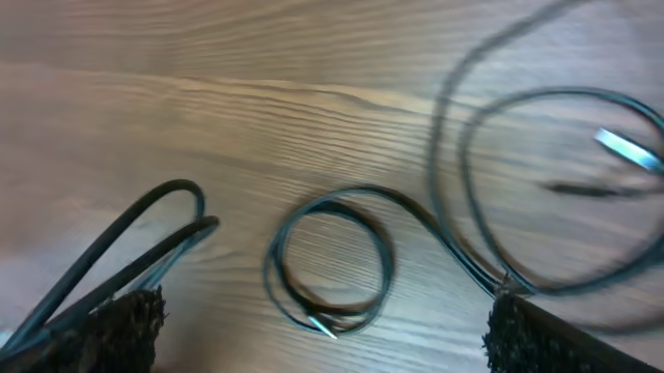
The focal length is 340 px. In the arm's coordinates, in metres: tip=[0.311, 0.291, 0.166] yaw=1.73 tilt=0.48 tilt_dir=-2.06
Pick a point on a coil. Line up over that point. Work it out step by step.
Coil: pixel (330, 259)
Going straight down, the gripper lands at: (418, 201)
Error right in the image ~ -0.072 m
Error up in the image ~ -0.058 m
Image right, in the arm's axes = (cos(yaw), sin(yaw)) = (cos(1.73), sin(1.73)) = (-0.159, 0.987)
Image up, in the arm's axes = (-sin(yaw), cos(yaw)) = (-0.987, -0.159)
Move = error right * image right + error up * image up = -0.072 * (-0.159, 0.987) + (-0.058) * (-0.987, -0.159) = (0.069, -0.062) m
New position = tip + move = (0.311, 0.291) + (0.069, -0.062) = (0.380, 0.229) m
Length of the move = sqrt(0.069**2 + (-0.062)**2) = 0.093 m
Already lined up (within 0.02 m)? 0.093 >= 0.02, so no
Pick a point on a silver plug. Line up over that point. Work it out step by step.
Silver plug: pixel (628, 148)
Going straight down, the gripper lands at: (418, 201)
Error right in the image ~ 0.121 m
Error up in the image ~ 0.042 m
Image right, in the arm's axes = (cos(yaw), sin(yaw)) = (cos(1.73), sin(1.73)) = (-0.159, 0.987)
Image up, in the arm's axes = (-sin(yaw), cos(yaw)) = (-0.987, -0.159)
Move = error right * image right + error up * image up = 0.121 * (-0.159, 0.987) + 0.042 * (-0.987, -0.159) = (-0.061, 0.113) m
New position = tip + move = (0.311, 0.291) + (-0.061, 0.113) = (0.250, 0.404) m
Length of the move = sqrt((-0.061)**2 + 0.113**2) = 0.128 m
Already lined up (within 0.02 m)? 0.128 >= 0.02, so no
